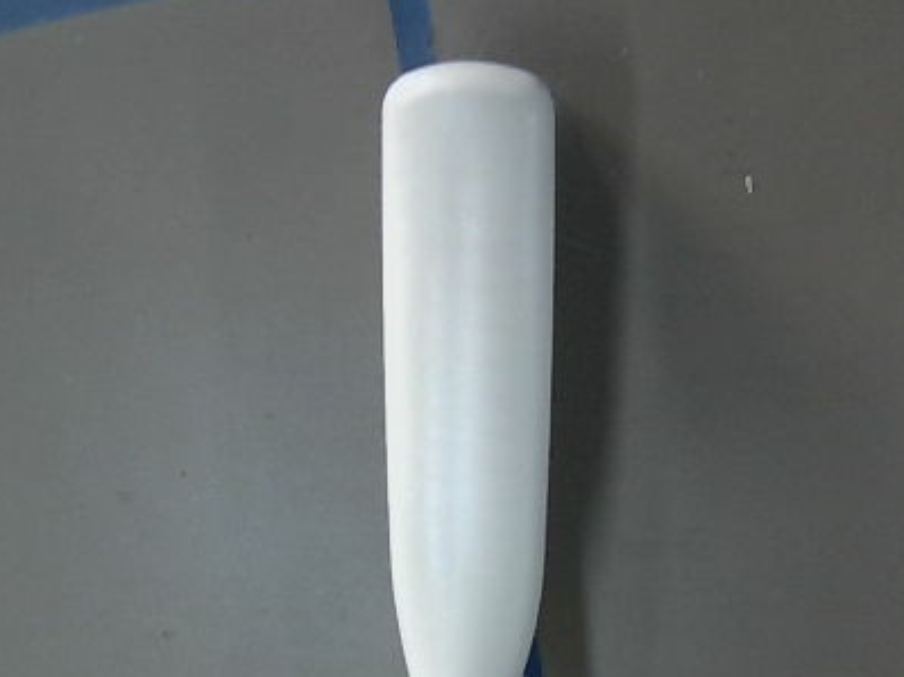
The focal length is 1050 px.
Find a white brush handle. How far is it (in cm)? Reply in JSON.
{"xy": [467, 141], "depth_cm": 22.3}
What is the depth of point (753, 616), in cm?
30.7
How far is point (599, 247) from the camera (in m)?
0.283
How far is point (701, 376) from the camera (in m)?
0.290
